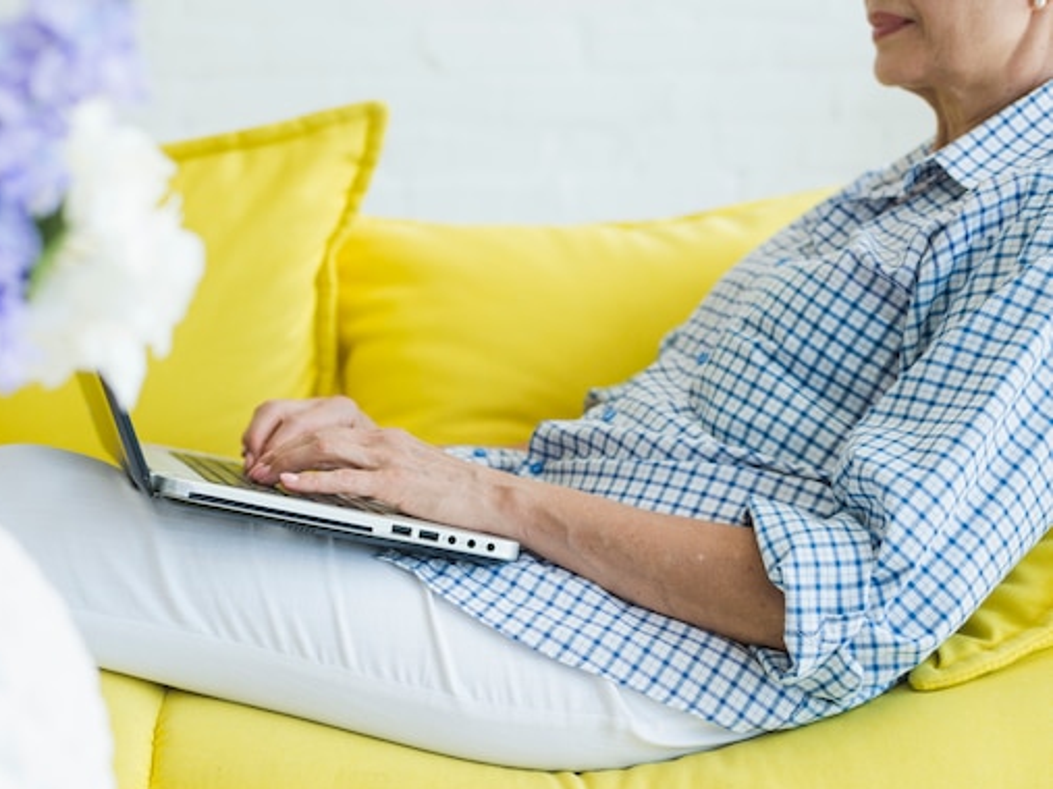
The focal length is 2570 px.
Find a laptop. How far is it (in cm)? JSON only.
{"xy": [262, 499], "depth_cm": 165.3}
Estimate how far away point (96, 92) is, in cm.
110.6
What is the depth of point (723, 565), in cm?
169.8
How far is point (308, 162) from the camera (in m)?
2.187
